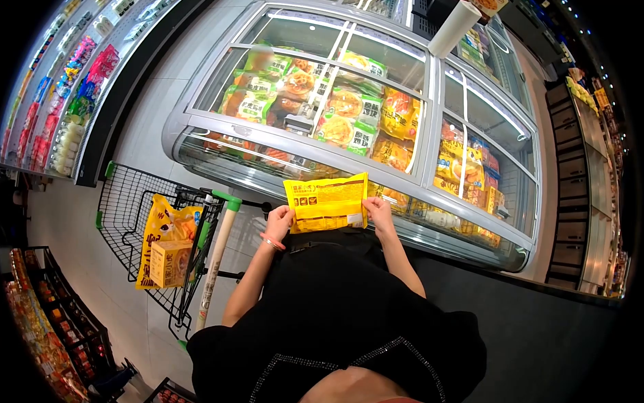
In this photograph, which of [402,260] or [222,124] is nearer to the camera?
[402,260]

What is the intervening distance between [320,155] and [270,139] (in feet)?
0.473

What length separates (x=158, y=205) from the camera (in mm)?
517

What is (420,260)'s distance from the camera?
1017 mm

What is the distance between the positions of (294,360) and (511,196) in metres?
1.410

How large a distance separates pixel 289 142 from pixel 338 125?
31.6cm

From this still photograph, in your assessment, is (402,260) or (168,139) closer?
(402,260)

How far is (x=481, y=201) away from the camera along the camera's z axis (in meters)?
0.966

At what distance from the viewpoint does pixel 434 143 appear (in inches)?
23.15

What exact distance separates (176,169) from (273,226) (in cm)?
137.0

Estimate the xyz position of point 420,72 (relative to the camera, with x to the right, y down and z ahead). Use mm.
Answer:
(475, -618, 789)

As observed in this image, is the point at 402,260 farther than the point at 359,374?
Yes

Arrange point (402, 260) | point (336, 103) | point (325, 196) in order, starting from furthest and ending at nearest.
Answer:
1. point (336, 103)
2. point (325, 196)
3. point (402, 260)

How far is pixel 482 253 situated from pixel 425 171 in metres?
0.600

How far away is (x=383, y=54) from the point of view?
1018mm

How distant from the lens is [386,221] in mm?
487

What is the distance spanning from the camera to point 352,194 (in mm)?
532

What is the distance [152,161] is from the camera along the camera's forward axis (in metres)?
1.363

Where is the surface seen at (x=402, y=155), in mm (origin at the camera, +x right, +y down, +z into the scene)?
(408, -233, 1002)

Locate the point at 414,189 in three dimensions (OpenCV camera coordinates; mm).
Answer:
(270, -36, 575)

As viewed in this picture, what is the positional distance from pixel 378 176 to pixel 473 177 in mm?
719

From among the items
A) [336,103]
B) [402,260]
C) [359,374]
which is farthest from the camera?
[336,103]

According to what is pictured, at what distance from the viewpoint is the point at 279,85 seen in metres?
2.823
